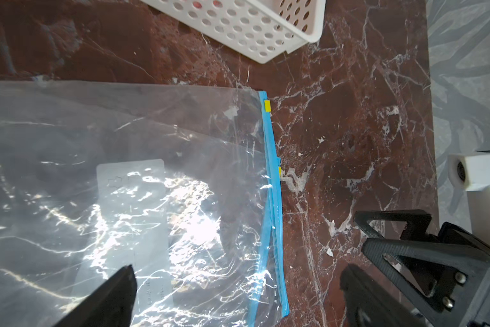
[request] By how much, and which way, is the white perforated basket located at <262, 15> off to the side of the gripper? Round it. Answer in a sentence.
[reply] The sideways correction needed to align the end effector with the white perforated basket located at <262, 15> is 2 centimetres right.
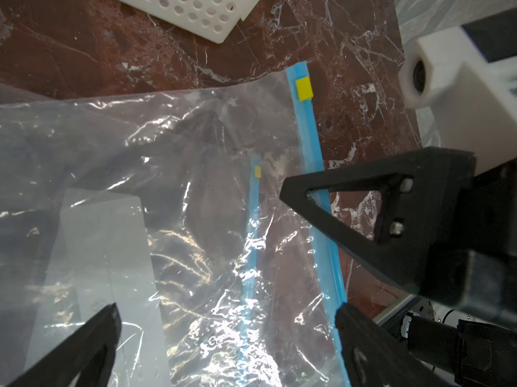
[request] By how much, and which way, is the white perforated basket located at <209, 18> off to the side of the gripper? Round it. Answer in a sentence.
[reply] The sideways correction needed to align the end effector with the white perforated basket located at <209, 18> is 2 centimetres left.
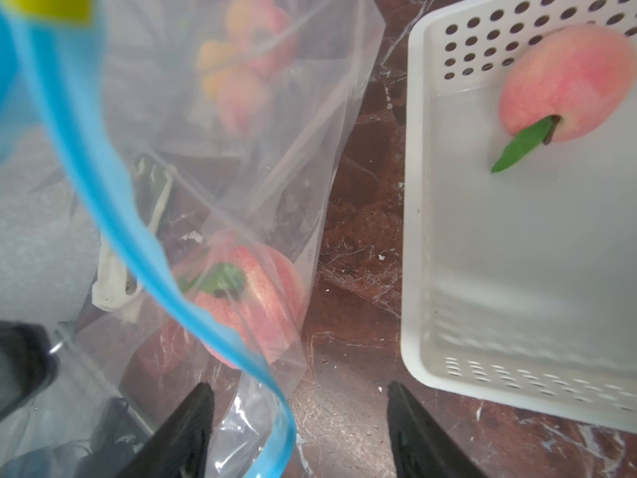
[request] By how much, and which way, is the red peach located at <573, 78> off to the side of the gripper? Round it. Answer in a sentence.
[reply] The sideways correction needed to align the end effector with the red peach located at <573, 78> is 18 centimetres right.
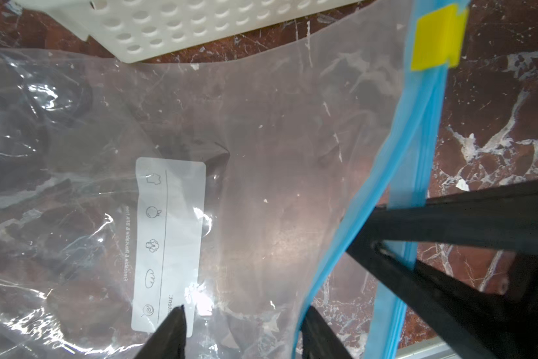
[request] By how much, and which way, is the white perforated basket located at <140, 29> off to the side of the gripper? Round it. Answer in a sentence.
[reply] The sideways correction needed to align the end effector with the white perforated basket located at <140, 29> is 6 centimetres left.
